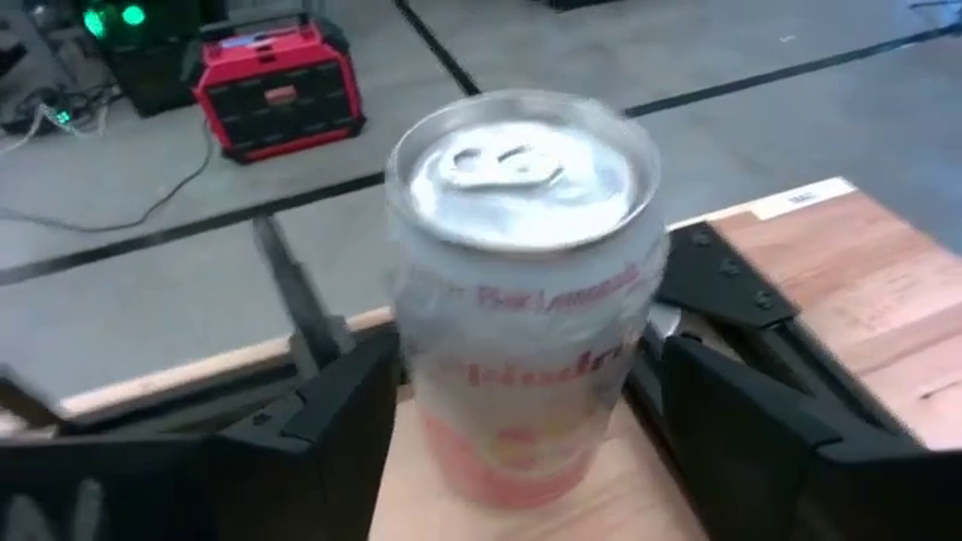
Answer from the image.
Give me the side offset to the silver-topped can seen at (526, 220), measured from the fingertips. Give it in m.

left 0.003 m

Up or down in my own frame, to aim at the silver-topped can?

up

